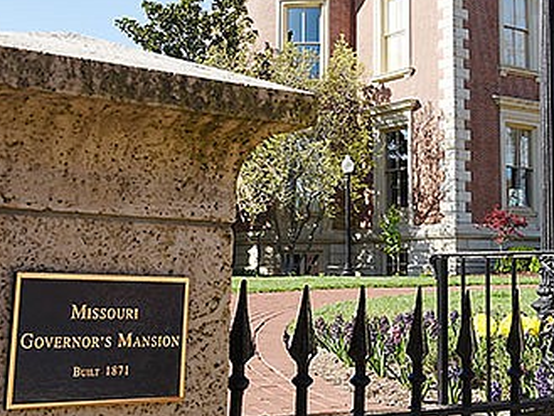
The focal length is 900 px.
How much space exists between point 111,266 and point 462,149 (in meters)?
21.2

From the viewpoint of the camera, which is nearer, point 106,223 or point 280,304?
point 106,223

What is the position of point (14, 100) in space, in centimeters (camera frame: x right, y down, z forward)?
(-47, -20, 167)

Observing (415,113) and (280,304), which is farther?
(415,113)

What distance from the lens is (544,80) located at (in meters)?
6.96

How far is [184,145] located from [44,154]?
283 millimetres

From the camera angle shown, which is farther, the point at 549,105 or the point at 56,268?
the point at 549,105

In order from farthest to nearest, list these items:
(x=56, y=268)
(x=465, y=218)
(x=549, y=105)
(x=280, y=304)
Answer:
(x=465, y=218)
(x=280, y=304)
(x=549, y=105)
(x=56, y=268)

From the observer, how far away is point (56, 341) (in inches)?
67.7

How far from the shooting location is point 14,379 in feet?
5.54

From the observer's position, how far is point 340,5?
25482 mm

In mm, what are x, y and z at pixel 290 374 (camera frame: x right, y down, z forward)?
(106, 1230, 6751)

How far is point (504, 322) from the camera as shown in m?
6.87

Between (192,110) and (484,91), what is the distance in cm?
2208

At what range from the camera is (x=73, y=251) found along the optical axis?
1752 millimetres

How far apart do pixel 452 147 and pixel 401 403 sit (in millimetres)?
16744

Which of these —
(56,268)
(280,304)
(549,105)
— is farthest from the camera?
(280,304)

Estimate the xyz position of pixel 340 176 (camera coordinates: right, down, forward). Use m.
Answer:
(1.68, -0.84, 23.49)

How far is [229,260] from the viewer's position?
1.88 metres

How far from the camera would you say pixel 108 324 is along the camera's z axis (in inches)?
69.8

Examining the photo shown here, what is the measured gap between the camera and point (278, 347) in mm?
7936

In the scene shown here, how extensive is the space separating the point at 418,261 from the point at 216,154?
69.5 ft

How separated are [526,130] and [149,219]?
2326 centimetres
